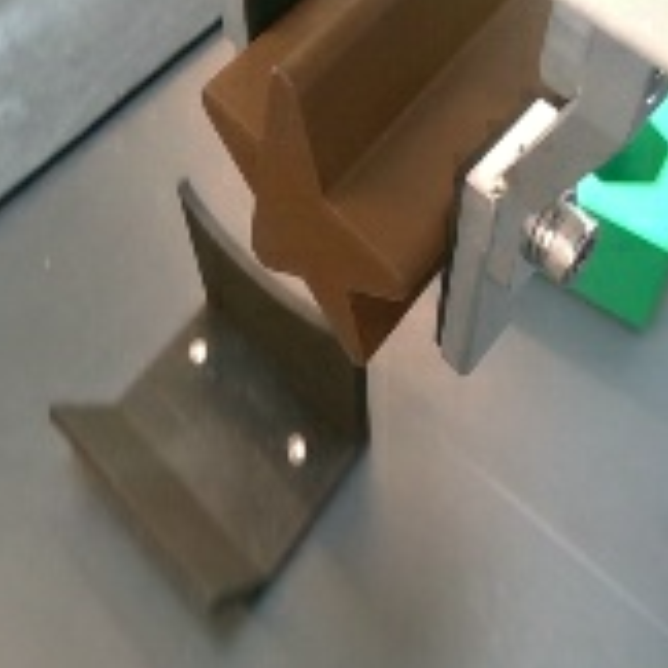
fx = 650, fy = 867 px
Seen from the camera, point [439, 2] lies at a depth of 12.1 centimeters.
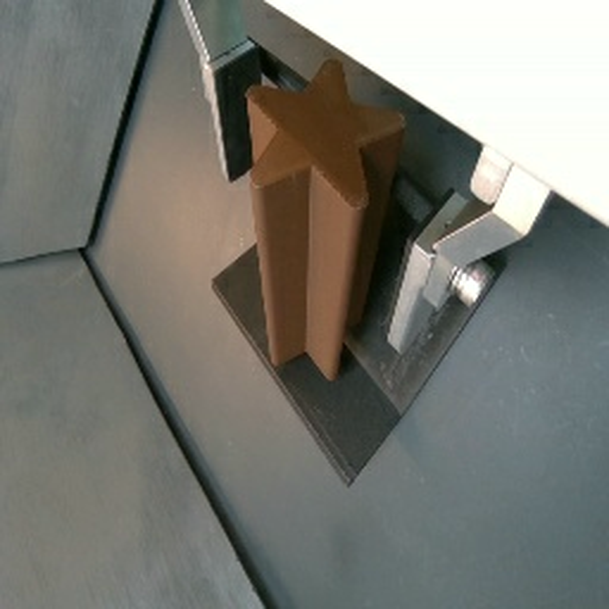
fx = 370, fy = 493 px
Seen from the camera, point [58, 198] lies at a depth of 34.2 centimeters.
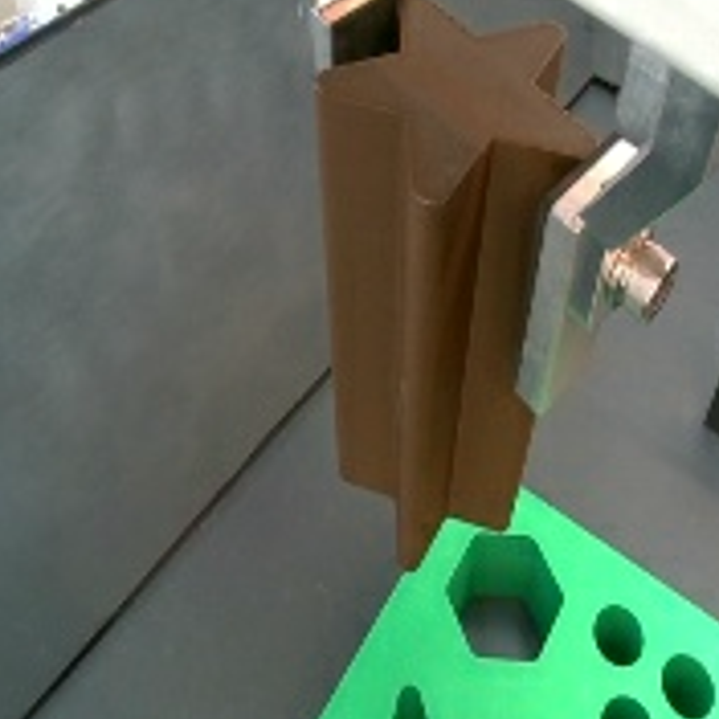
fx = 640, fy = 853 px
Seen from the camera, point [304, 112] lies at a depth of 43.5 centimeters.
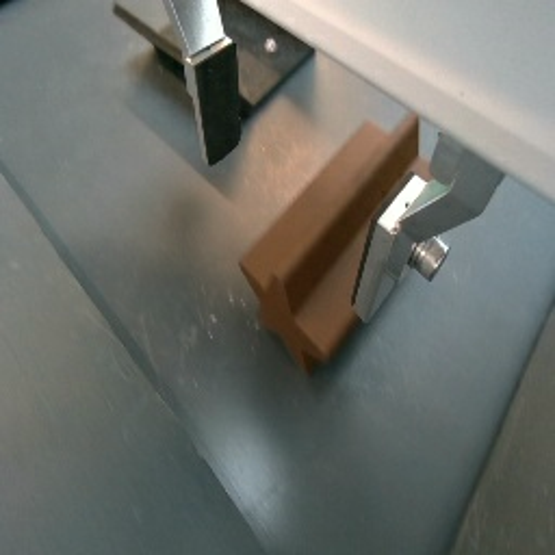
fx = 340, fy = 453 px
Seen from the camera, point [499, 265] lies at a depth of 18.8 centimeters.
